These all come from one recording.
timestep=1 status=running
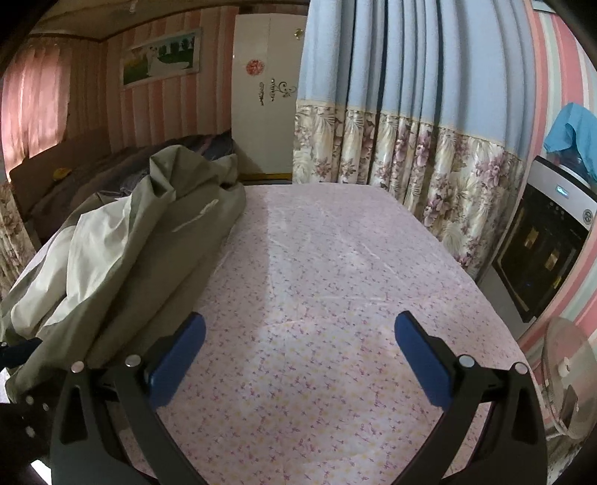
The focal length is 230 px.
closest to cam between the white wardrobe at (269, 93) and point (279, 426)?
point (279, 426)
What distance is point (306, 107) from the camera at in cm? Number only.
57.3
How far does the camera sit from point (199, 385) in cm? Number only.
18.0
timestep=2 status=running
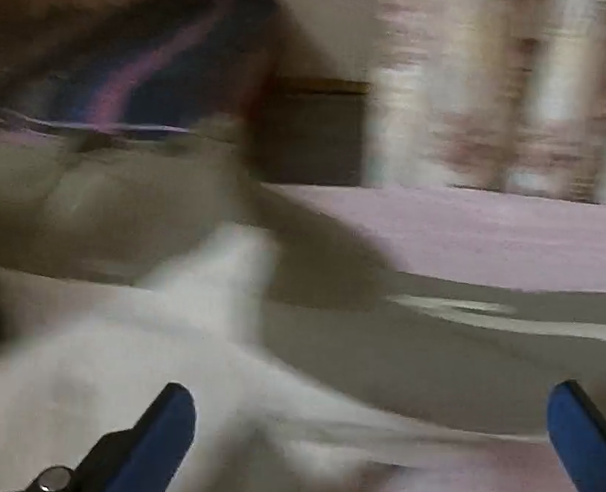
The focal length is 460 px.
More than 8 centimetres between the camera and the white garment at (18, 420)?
Yep
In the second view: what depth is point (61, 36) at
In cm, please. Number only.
189.2
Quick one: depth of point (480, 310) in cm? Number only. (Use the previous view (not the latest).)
25.3
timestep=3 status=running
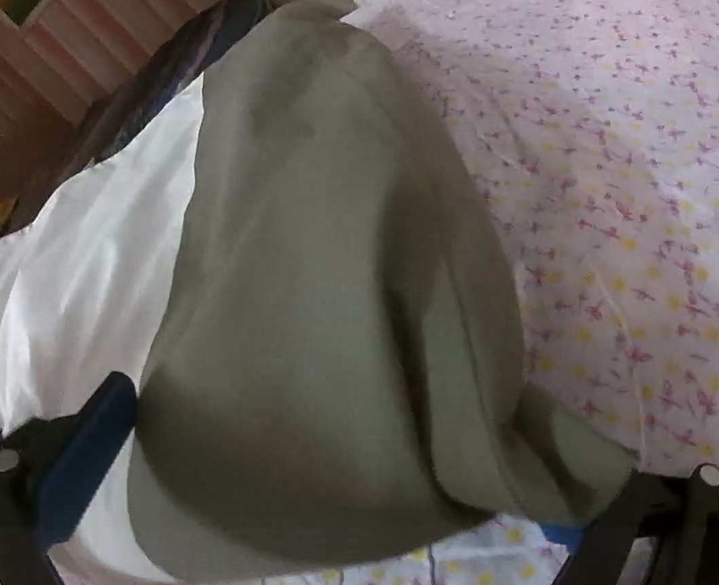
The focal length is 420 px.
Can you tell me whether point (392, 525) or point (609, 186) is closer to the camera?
point (392, 525)
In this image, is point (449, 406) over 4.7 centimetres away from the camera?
Yep
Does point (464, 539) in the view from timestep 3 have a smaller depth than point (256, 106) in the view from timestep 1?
Yep
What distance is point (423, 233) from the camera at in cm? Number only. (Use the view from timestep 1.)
43.6
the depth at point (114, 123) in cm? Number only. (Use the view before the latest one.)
115.2
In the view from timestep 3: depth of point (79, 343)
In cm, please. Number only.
17.4
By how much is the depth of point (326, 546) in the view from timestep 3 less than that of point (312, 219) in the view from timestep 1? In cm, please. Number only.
36.9
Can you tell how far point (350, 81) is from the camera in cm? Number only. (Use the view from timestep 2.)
244.3
